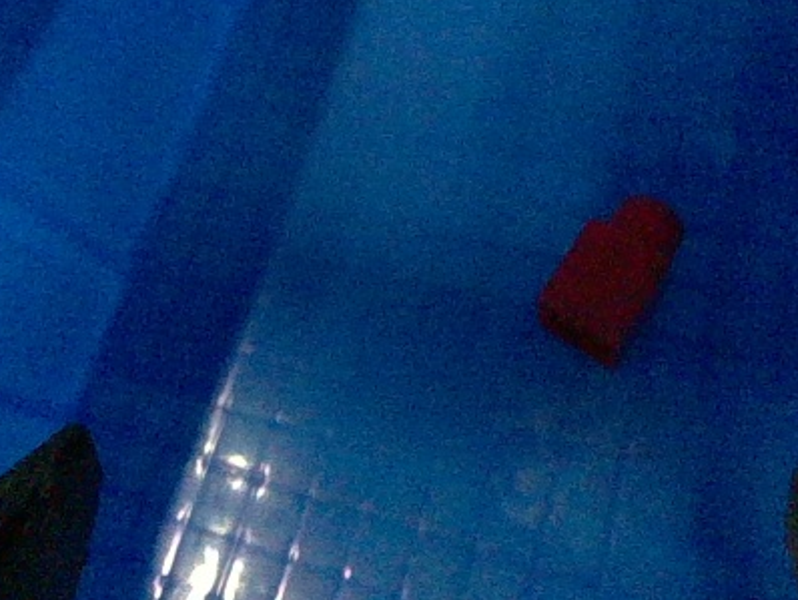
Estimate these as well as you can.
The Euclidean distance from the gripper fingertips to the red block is 18 centimetres.
